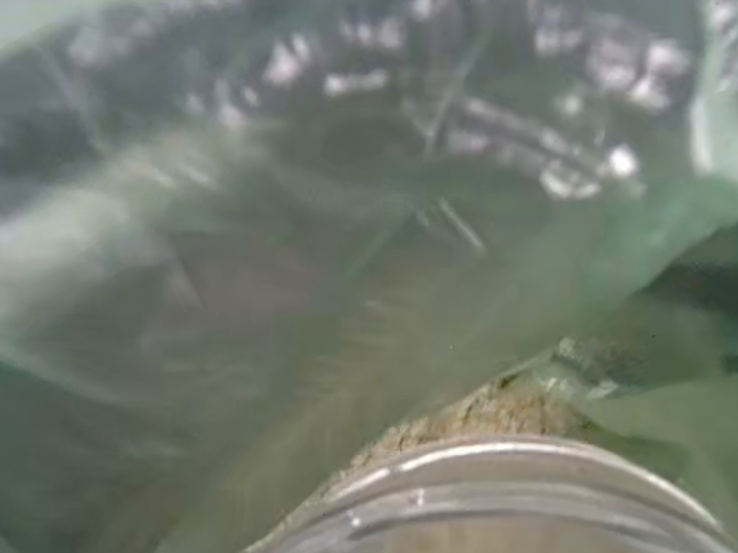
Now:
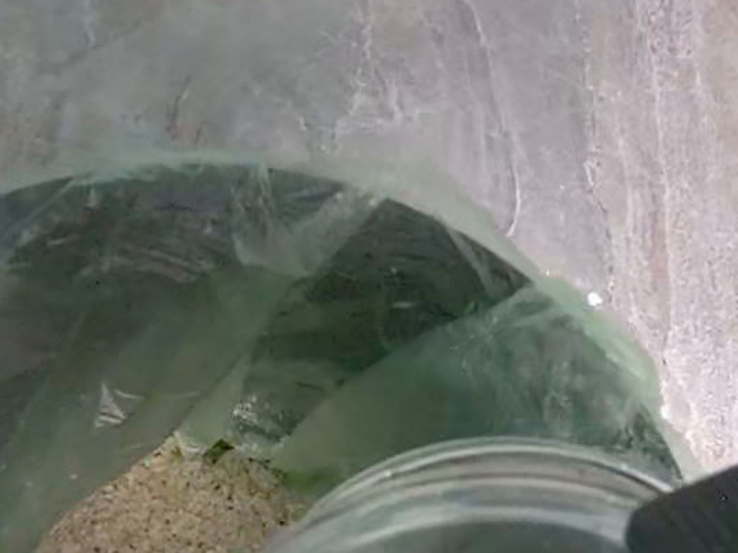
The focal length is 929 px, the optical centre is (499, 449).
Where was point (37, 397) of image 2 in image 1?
[282, 352]
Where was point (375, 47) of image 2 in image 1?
out of view
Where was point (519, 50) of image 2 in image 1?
out of view
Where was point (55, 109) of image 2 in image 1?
out of view
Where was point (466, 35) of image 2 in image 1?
out of view
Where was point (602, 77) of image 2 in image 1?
out of view
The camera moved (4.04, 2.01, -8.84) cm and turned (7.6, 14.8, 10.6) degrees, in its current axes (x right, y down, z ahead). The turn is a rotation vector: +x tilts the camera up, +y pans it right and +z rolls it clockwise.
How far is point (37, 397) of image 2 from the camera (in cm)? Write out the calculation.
Same point in image 1: (282, 352)
Lens distortion: small
With the camera's turn undone = (282, 352) rotated by (-7.6, -14.8, -10.6) degrees = (4, 542)
Shift in y = 542 − 397 = 145 px
Pixels from centre = 542 − 449 = 93 px
Depth = (focal length × move down − pixels from centre × move ahead) ÷ shift = (929 × 2.01 − 93 × (-8.84)) ÷ 145 = (1867.29 − (-822.12)) ÷ 145 = 2689.41 ÷ 145 = 18.5 cm
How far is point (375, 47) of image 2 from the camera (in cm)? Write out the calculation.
Same point in image 1: out of view, so can't triangulate
Depth ≈ 47.7 cm
